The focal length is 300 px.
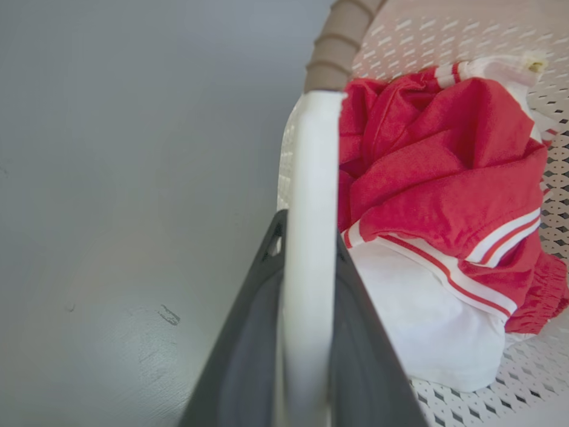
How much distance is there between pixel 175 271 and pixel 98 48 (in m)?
0.219

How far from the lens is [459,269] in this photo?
15.7cm

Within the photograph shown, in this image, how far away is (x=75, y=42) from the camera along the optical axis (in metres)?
0.256

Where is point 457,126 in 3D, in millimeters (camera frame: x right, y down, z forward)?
(94, -47, 154)

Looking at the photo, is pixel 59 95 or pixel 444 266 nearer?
pixel 444 266

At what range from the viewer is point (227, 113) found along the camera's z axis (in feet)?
0.942

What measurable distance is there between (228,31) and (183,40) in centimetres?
4.6

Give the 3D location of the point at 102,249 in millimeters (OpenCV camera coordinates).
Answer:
(-168, 33, 274)

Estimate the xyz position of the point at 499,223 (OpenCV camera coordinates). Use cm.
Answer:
(11.2, 0.5, 14.9)

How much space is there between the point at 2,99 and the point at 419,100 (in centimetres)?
33.1

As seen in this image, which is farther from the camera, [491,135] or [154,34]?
[154,34]

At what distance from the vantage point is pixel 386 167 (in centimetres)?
15.8

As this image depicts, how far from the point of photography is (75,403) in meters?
0.266

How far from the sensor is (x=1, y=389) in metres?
0.249

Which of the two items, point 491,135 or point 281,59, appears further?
point 281,59

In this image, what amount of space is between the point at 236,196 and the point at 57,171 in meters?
0.160

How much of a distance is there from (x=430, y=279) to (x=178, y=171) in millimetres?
235

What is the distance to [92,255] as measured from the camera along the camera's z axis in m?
0.271

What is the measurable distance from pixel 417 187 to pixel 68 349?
318 millimetres

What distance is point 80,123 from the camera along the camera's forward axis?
0.861ft

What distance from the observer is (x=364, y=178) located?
0.162 meters
